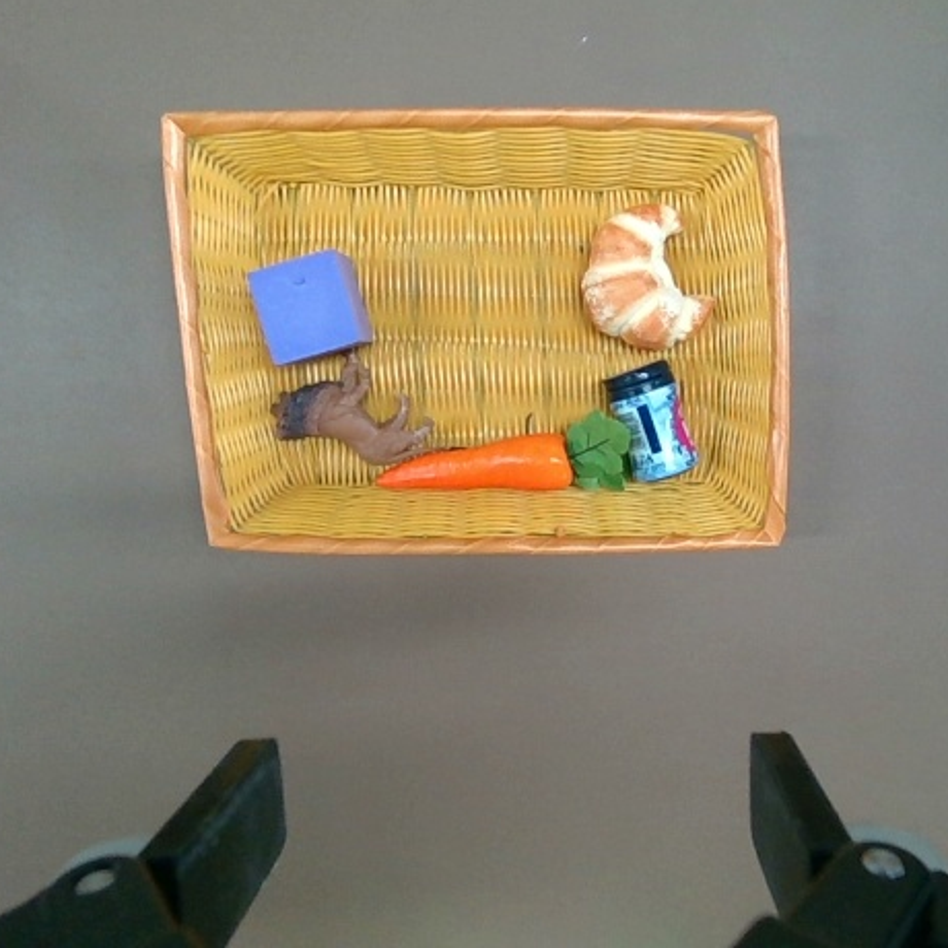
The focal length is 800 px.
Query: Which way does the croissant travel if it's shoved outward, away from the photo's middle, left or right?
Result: right
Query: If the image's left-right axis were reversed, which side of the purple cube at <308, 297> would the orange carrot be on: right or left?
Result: left
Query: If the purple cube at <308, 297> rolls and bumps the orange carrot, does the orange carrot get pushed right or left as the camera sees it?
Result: right
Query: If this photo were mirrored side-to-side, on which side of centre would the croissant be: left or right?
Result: left
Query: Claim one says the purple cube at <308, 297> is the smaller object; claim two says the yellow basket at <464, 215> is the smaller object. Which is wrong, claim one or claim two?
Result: claim two
